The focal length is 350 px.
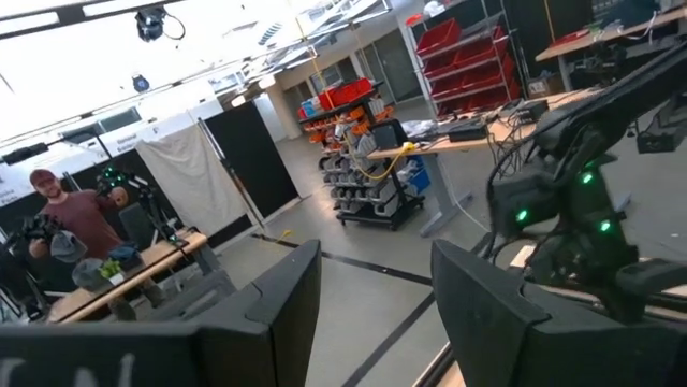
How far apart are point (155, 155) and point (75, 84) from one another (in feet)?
3.160

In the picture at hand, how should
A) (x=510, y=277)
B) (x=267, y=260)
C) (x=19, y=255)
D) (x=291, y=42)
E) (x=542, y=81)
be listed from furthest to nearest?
(x=291, y=42) > (x=542, y=81) > (x=267, y=260) > (x=19, y=255) > (x=510, y=277)

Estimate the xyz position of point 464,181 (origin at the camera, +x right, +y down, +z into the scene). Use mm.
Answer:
(1248, -164, 3672)

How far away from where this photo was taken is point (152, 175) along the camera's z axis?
3.766 metres

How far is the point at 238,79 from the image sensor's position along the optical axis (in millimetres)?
4649

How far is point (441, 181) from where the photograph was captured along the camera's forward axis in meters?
3.036

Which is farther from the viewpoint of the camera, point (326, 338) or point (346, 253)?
point (346, 253)

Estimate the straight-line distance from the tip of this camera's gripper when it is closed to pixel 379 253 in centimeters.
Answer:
297.5

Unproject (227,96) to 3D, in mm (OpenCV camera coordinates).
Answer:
(-1577, -1325, 4574)

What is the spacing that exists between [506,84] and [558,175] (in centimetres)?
469.3

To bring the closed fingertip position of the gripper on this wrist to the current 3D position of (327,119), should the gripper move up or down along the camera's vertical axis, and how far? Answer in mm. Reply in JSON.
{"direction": "up", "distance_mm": 719}

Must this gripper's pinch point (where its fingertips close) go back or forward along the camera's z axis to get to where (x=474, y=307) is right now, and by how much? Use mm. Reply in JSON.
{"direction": "back", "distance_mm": 32}

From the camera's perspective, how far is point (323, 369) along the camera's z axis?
2.039m

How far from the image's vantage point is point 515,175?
0.429 metres

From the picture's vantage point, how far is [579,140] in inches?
15.64

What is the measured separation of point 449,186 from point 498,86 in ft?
7.557

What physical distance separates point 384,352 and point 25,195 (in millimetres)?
3431

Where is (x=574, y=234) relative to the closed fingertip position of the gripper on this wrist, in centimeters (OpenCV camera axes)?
(26.1, 2.6, 30.0)

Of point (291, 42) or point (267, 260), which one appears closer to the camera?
point (267, 260)

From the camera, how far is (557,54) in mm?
3812

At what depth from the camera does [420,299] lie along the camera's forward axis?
225.7 centimetres

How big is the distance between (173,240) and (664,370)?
3.037 metres

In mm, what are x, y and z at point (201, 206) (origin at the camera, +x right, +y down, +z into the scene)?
(-1700, 120, 4058)

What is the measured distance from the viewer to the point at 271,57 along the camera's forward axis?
15.854 ft

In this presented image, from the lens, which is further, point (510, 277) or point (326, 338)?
point (326, 338)

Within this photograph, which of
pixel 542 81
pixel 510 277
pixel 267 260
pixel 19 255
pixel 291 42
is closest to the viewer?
pixel 510 277

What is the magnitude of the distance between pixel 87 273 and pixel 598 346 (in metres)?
2.893
